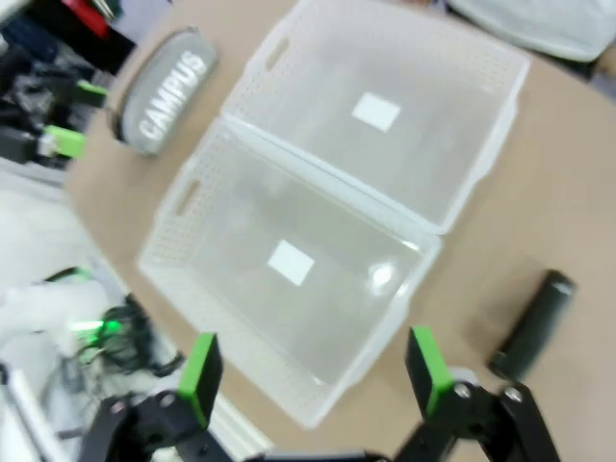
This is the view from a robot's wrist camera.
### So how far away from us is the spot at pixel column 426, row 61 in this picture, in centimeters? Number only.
38.2

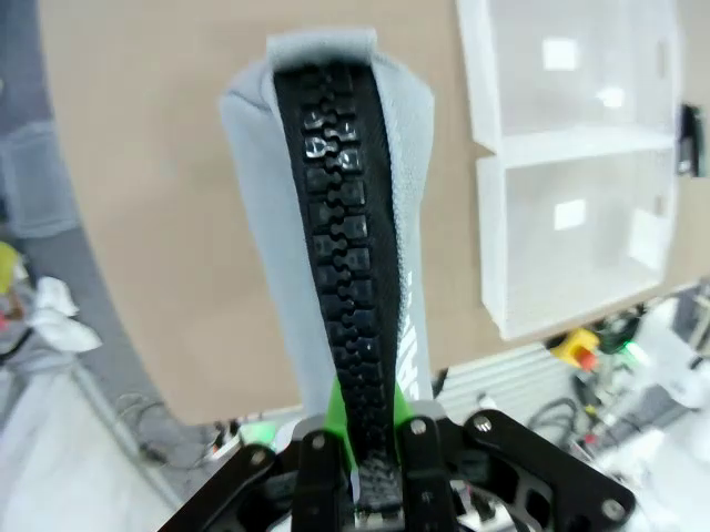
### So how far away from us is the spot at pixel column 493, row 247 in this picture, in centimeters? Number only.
43.0

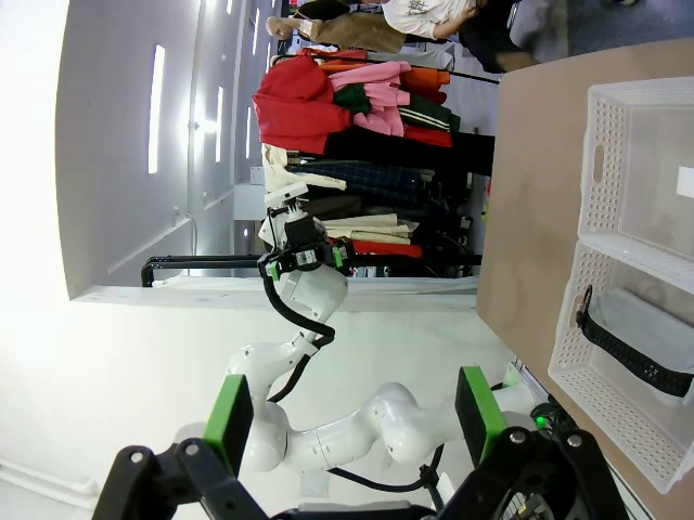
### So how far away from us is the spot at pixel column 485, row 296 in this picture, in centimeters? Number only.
92.0

